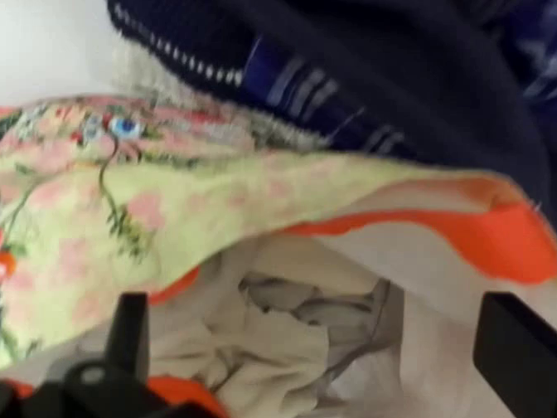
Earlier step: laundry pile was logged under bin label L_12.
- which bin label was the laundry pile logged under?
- L_12
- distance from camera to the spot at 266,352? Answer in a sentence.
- It's about 0.595 m away.
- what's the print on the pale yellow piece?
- It has a floral print with pink blossoms and thin dark green stems.
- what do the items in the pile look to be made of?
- Fabric
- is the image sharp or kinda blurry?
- It's fairly soft and blurry, with little fine detail.
